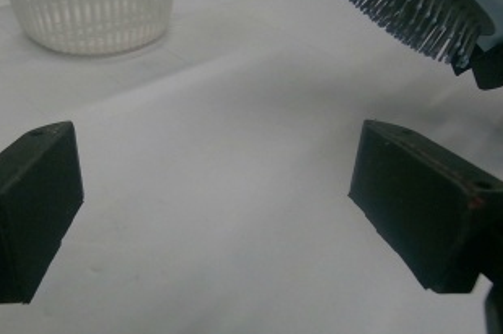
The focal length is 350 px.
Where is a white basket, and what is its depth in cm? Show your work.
Position in the image: (90, 12)
Edges: (15, 12), (169, 12)
Apparent size = 169 - 15 = 154 px
Physical size: about 11.8 cm
Distance = focal length * physical size / apparent size = 350 * 11.8 / 154 = 26.8 cm
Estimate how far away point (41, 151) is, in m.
0.082
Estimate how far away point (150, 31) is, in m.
0.290
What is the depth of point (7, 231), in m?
0.068
